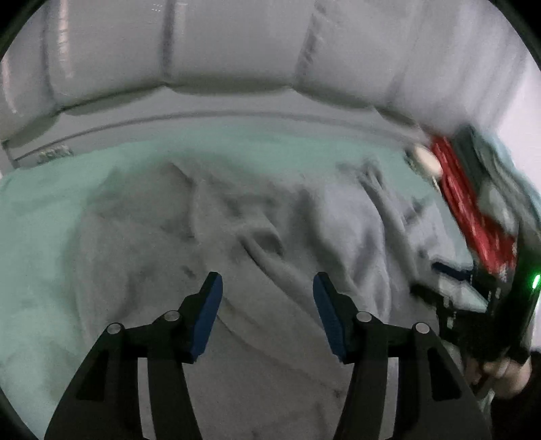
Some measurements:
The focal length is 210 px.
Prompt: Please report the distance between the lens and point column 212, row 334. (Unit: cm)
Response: Roughly 14.8 centimetres.

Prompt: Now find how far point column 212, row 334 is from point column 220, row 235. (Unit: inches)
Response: Close to 3.6 inches.

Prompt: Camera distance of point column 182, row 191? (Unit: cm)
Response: Depth: 20.7 centimetres.

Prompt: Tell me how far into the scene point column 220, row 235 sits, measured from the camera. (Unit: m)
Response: Its depth is about 0.196 metres.

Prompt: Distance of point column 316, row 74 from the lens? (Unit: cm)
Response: I'd estimate 21.1 centimetres.

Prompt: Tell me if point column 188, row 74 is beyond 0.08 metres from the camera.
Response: yes

